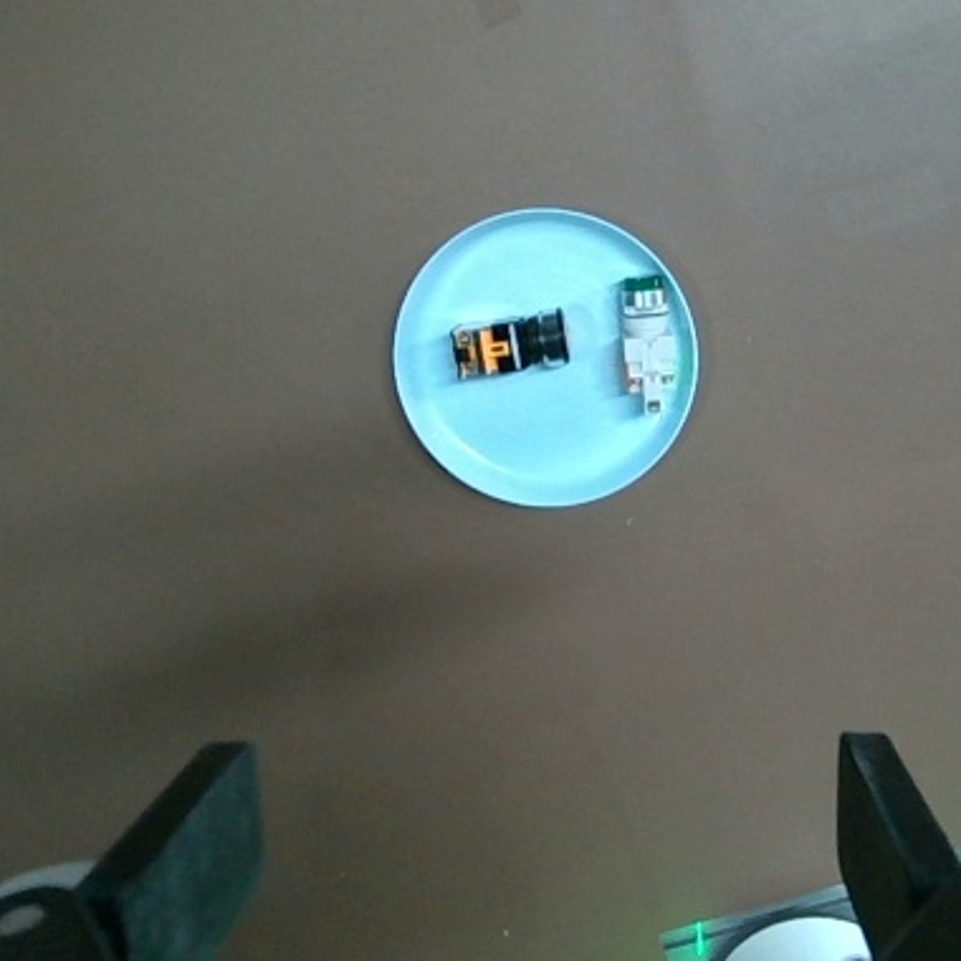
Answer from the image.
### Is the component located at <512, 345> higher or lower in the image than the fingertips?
Higher

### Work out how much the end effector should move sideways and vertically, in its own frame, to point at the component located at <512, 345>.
Left by 5.2cm / up by 5.0cm

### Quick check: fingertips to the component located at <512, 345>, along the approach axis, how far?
About 42.0cm

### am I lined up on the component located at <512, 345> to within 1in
No

